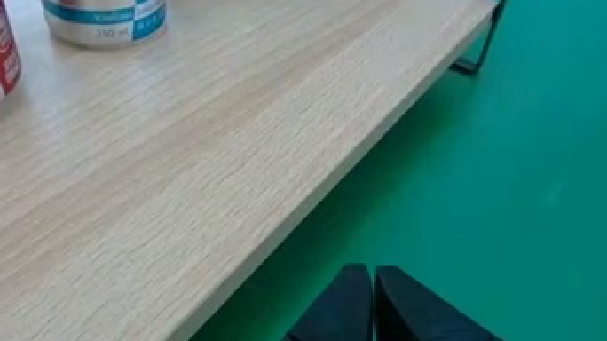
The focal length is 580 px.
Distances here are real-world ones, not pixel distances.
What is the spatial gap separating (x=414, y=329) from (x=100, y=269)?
0.123 m

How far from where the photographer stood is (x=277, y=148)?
22.3 cm

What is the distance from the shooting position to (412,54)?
287 millimetres

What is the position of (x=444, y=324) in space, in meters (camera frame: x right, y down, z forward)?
(0.019, 0.021, 0.078)

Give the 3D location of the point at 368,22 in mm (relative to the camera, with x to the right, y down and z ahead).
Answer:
(34, -78, 305)

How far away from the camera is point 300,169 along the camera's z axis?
8.49 inches

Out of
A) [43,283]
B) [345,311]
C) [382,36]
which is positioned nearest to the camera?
[345,311]

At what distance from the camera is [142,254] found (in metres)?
0.178

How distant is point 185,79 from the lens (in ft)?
0.821

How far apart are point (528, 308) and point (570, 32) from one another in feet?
0.871

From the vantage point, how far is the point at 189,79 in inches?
9.86

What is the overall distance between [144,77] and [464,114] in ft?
0.610

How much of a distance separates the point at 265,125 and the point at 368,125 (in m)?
0.043

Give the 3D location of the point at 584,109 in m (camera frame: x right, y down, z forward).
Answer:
(0.176, -0.038, 0.355)

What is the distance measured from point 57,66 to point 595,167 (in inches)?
10.97

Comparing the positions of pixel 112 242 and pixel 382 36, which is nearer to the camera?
pixel 112 242

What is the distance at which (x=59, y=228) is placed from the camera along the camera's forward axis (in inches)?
7.16

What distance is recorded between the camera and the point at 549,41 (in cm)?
41.2

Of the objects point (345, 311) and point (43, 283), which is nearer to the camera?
point (345, 311)

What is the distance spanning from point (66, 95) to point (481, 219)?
0.638 feet

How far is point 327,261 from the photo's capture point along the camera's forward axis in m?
0.247

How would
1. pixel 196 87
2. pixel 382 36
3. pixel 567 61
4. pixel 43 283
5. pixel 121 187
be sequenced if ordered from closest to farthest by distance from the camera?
1. pixel 43 283
2. pixel 121 187
3. pixel 196 87
4. pixel 382 36
5. pixel 567 61

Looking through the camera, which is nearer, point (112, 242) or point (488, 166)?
point (112, 242)
